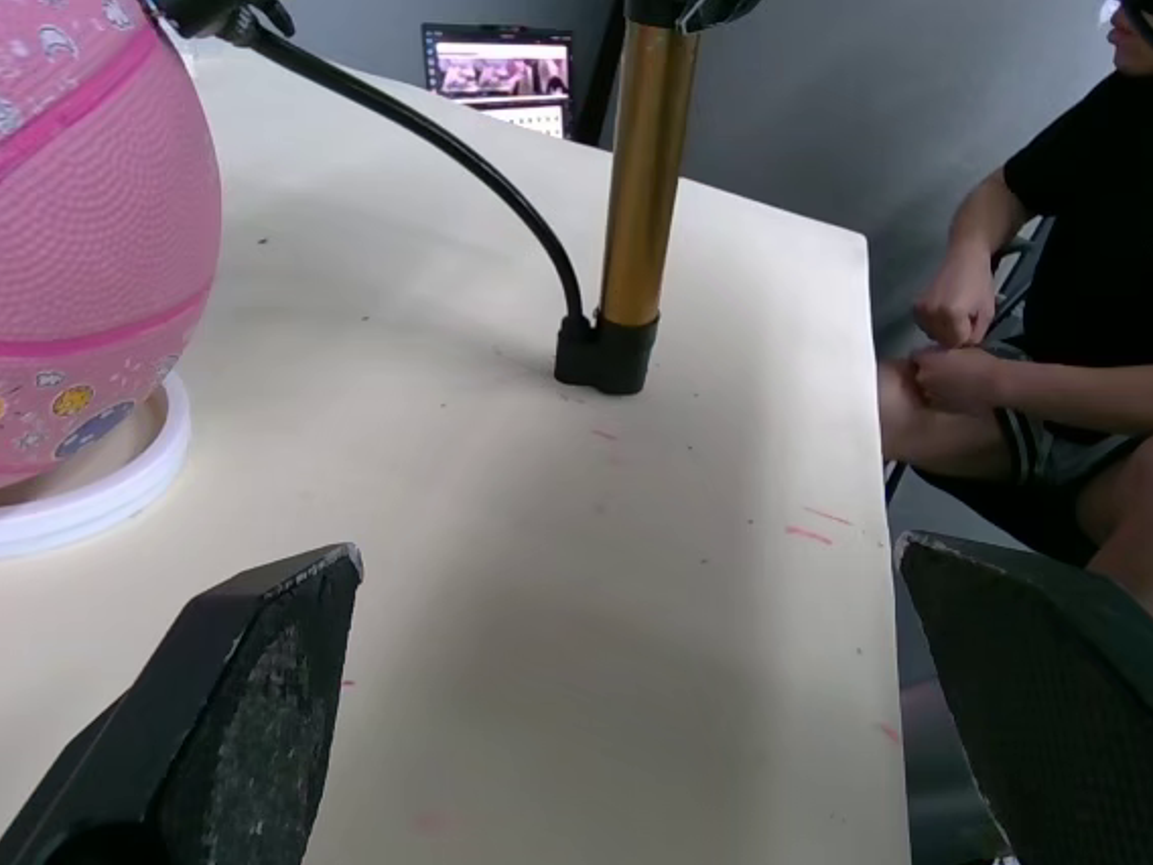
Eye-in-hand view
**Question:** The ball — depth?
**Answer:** 0.178 meters

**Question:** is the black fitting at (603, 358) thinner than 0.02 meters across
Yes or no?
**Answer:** No

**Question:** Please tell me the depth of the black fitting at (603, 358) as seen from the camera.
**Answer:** 0.369 meters

